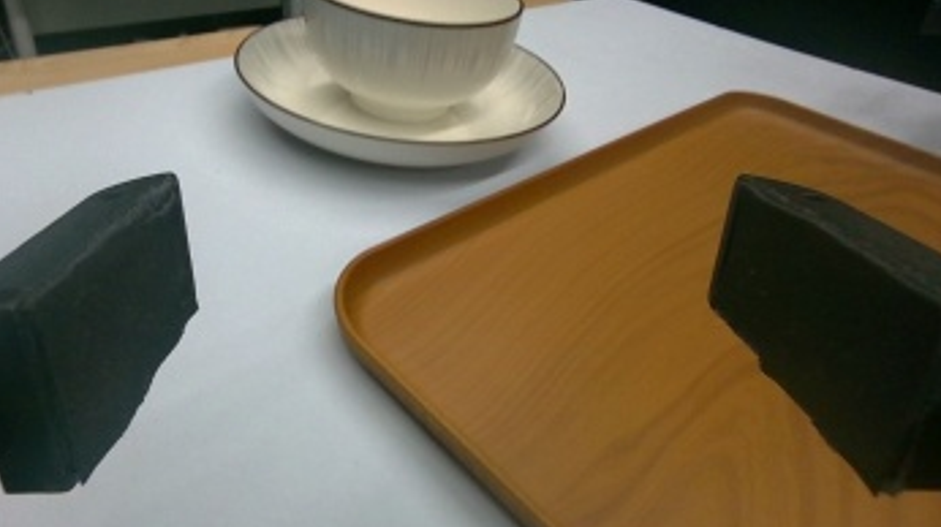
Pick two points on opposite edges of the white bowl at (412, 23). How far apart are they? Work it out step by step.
Physical size ≈ 9.9 cm
Edge pixels: (311, 40), (512, 40)
Apparent size = 512 − 311 = 201 px
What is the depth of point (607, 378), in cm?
19.7
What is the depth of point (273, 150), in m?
0.30
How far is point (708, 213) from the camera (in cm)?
29.3
